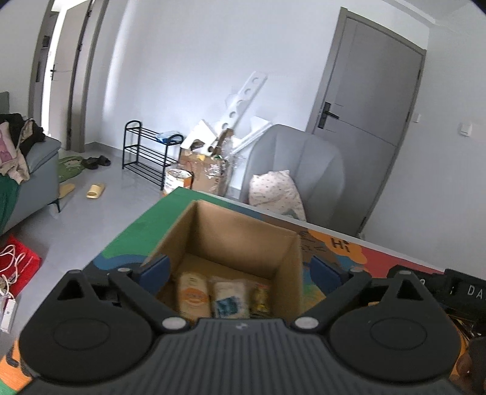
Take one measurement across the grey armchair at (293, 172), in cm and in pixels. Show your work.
Physical size ≈ 46.5 cm
Endpoints: (248, 159), (343, 188)
Size in the image = sqrt((343 - 248)^2 + (188 - 159)^2) = 99 px
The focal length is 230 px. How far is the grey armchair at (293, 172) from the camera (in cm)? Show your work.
Depth = focal length * physical size / size in the image = 230 * 46.5 / 99 = 108.0 cm
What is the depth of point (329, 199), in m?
1.006
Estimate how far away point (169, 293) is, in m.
0.276
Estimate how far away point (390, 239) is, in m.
1.463
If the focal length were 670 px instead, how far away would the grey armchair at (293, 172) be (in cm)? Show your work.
Depth = focal length * physical size / size in the image = 670 * 46.5 / 99 = 314.7 cm
